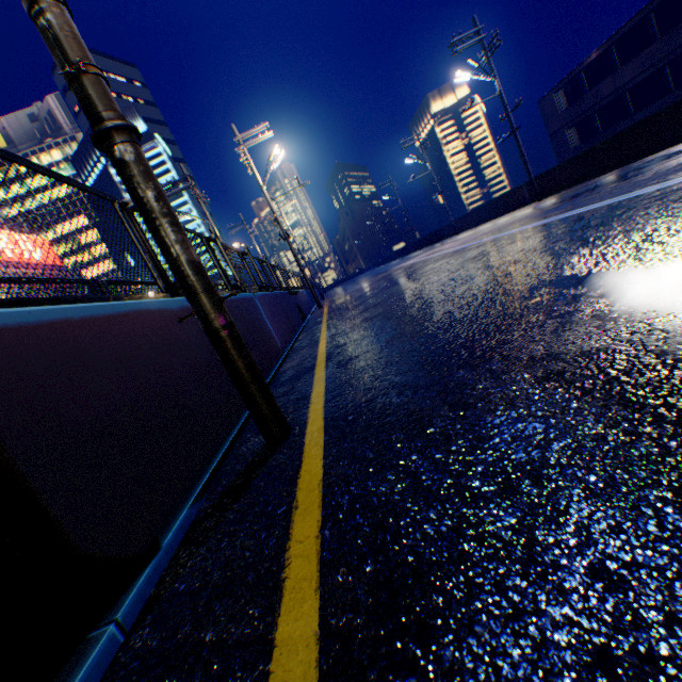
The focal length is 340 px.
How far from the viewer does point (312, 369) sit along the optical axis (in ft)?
13.9

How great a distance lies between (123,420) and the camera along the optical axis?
1901mm

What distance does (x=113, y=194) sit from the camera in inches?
3113

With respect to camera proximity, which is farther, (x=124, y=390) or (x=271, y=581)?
(x=124, y=390)

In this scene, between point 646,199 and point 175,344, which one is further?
point 646,199

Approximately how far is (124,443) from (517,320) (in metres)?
2.66

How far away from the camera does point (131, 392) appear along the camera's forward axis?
6.79 ft

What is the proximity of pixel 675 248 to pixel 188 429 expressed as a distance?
3.71 metres

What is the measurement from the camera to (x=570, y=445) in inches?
44.8

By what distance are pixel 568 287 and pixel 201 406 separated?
3094mm

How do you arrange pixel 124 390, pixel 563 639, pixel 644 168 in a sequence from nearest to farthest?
pixel 563 639, pixel 124 390, pixel 644 168

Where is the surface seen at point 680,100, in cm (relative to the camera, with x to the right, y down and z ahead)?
(1100, -778, 1105)

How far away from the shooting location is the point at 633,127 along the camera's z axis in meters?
12.8

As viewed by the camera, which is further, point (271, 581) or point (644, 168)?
point (644, 168)

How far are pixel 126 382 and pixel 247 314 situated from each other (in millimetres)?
3492

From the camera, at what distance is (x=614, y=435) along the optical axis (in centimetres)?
109

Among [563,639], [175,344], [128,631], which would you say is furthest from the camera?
[175,344]

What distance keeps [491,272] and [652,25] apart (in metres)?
28.2

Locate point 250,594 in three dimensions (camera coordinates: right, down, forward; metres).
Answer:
(-0.31, 0.87, 1.17)

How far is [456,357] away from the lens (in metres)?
2.37

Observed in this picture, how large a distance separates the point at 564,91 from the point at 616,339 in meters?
36.4

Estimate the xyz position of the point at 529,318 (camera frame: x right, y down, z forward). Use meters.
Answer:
(1.35, -0.16, 2.45)

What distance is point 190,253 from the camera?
223 cm
